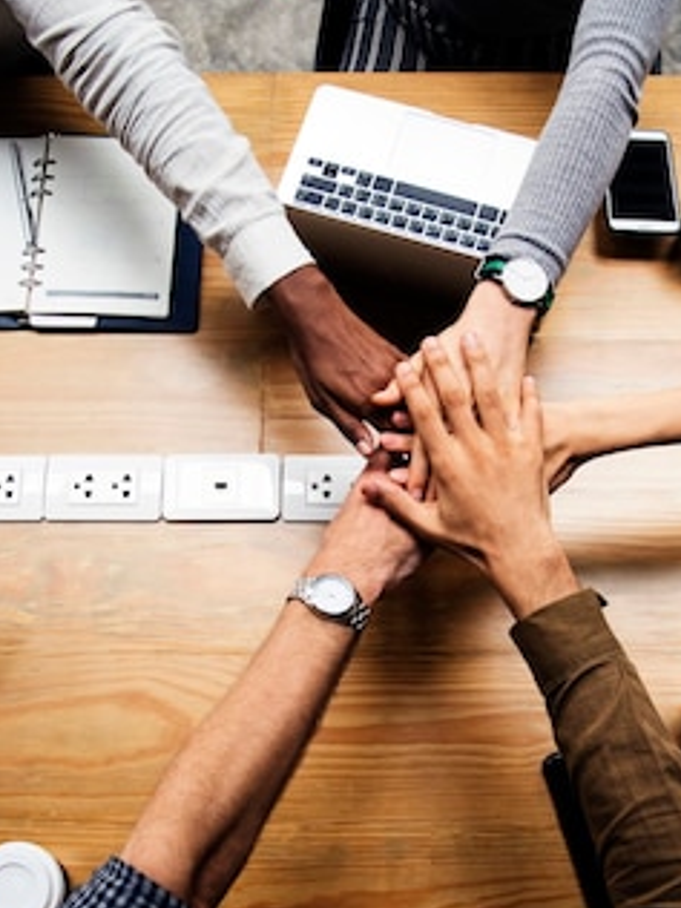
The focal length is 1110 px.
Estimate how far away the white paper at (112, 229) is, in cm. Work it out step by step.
Edge pixels: (104, 137), (106, 318)
Physical size across the line of sight ≈ 23.1 cm
Size in the image = √((106 − 104)² + (318 − 137)²) = 181 px
Depth = focal length × physical size ÷ size in the image = 1110 × 23.1 ÷ 181 = 141.7 cm
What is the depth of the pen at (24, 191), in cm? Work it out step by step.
Edge pixels: (17, 141), (33, 253)
Physical size across the line of sight ≈ 14.5 cm
Size in the image = √((33 − 17)² + (253 − 141)²) = 113 px
Depth = focal length × physical size ÷ size in the image = 1110 × 14.5 ÷ 113 = 142.4 cm
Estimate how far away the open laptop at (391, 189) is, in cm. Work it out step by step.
Edge pixels: (287, 158), (506, 218)
Physical size across the line of sight ≈ 26.9 cm
Size in the image = √((506 − 287)² + (218 − 158)²) = 227 px
Depth = focal length × physical size ÷ size in the image = 1110 × 26.9 ÷ 227 = 131.5 cm
